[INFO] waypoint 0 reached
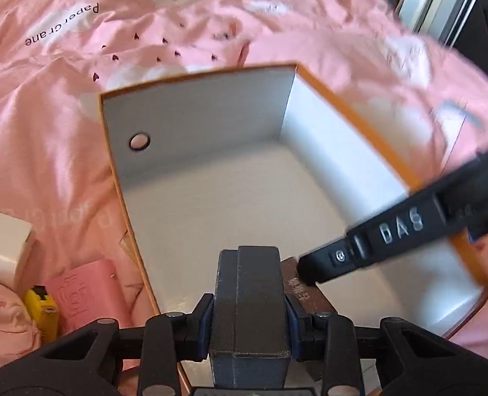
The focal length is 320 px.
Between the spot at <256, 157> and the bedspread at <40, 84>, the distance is 312mm.
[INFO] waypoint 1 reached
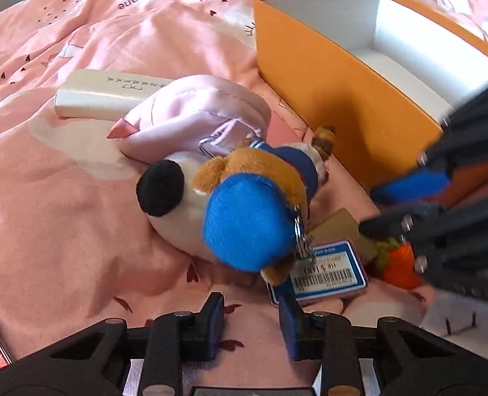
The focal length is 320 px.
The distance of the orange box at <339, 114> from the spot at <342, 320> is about 227mm.
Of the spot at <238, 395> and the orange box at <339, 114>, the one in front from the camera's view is the spot at <238, 395>.
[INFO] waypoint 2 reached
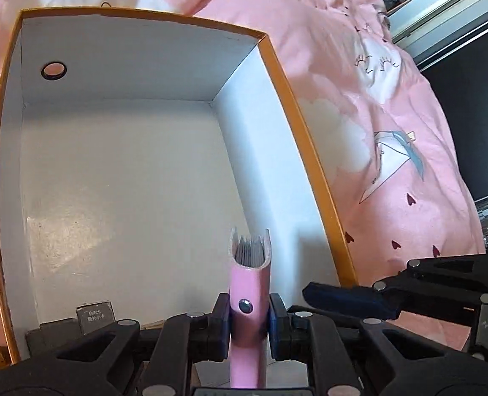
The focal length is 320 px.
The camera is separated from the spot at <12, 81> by 162mm.
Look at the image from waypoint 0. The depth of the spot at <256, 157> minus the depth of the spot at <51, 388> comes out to 340mm.
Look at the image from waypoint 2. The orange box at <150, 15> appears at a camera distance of 209mm.
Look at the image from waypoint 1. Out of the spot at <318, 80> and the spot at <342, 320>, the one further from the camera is the spot at <318, 80>.
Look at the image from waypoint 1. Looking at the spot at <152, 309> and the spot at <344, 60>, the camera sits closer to the spot at <152, 309>.
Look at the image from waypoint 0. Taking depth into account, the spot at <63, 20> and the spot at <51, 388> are 717mm apart.
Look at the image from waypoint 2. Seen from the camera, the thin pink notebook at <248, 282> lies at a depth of 115mm.
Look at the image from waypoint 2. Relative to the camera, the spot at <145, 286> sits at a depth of 250mm.
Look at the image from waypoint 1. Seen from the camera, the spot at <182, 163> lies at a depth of 202mm.
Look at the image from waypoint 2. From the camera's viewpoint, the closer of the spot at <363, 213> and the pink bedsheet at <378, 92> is the spot at <363, 213>.
